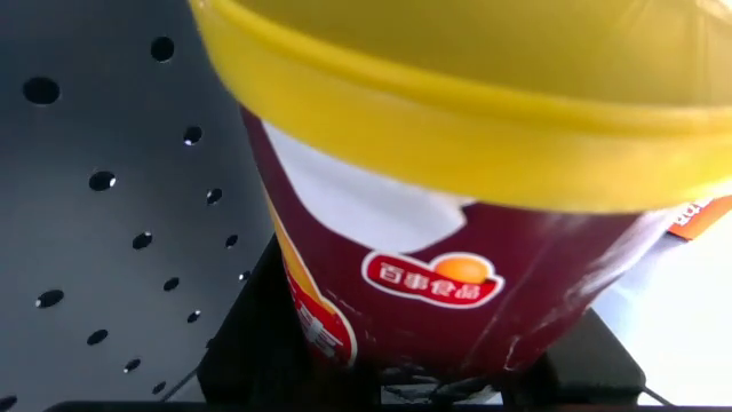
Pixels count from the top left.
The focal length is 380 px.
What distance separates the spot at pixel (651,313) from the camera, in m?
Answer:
0.263m.
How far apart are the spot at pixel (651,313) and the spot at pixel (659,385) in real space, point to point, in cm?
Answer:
5.2cm.
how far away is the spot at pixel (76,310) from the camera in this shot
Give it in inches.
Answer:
4.5in.
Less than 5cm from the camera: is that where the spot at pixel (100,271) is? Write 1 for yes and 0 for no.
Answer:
0
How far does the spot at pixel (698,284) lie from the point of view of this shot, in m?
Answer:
0.282m.
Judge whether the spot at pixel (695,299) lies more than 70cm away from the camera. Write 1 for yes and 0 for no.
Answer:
0
